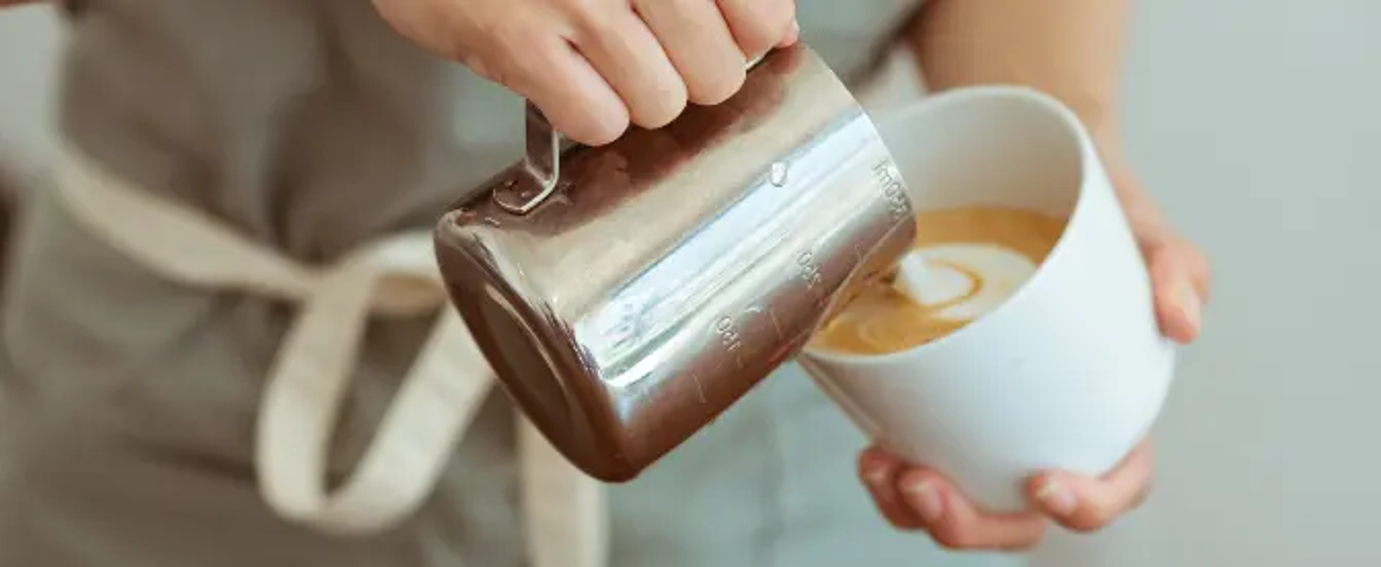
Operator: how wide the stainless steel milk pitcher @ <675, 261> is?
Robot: 7.7 cm, roughly.
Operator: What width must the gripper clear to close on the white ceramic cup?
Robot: Just about 8.7 cm.
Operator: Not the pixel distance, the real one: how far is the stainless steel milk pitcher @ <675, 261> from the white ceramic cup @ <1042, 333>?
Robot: It's about 9.9 cm.
